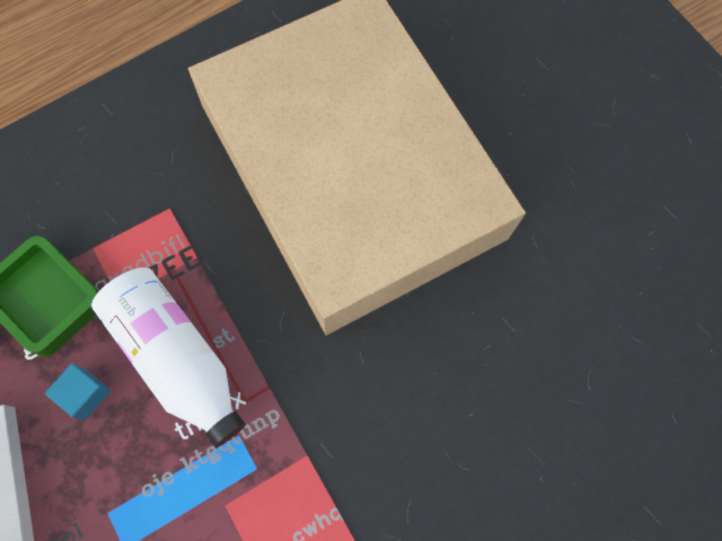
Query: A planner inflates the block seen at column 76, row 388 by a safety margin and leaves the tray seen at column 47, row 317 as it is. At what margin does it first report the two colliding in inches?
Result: 1.2 inches
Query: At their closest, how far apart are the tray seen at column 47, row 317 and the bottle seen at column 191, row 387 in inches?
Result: 0.3 inches
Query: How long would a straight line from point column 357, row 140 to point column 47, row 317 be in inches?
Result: 12.2 inches
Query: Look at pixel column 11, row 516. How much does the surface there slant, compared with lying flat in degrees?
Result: 1 deg
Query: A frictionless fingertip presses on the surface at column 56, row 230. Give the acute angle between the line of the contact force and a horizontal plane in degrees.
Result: 90 deg
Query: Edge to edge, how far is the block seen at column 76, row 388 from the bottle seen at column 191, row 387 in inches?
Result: 1.2 inches
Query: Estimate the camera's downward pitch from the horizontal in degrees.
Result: 73 deg
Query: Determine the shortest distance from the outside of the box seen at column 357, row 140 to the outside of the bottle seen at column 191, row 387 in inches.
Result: 3.5 inches
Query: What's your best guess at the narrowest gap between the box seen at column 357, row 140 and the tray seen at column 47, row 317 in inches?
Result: 6.2 inches
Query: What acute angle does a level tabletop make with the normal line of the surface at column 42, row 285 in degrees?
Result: 90 deg
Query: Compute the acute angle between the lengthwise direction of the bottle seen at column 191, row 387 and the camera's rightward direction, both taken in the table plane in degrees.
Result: 51 deg
